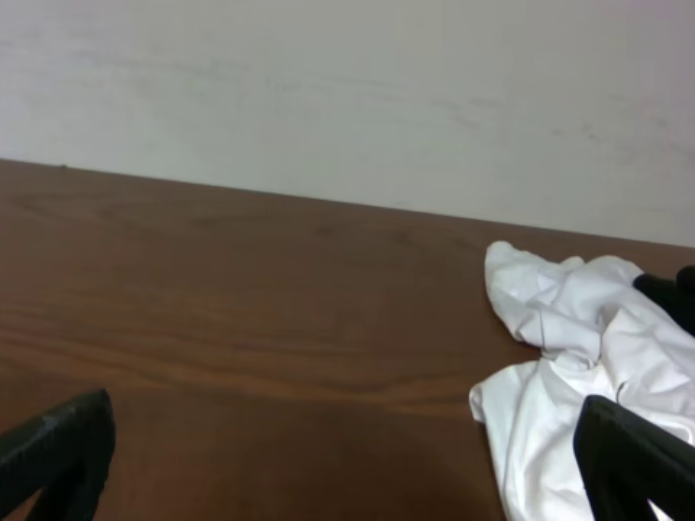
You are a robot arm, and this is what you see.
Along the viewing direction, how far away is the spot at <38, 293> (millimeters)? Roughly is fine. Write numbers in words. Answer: three hundred seventy-six millimetres
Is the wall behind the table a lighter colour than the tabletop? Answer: Yes, it's lighter.
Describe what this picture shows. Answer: A crumpled piece of white fabric lies on the right side of a dark brown wood-grain surface in front of a pale wall, with black gripper fingers at the lower edges.
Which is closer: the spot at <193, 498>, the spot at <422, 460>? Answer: the spot at <193, 498>
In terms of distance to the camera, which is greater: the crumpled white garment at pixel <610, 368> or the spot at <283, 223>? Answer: the spot at <283, 223>
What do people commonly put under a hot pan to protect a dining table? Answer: A trivet
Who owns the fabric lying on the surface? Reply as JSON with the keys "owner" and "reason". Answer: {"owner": null, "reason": "The photo doesn't show who the fabric belongs to."}
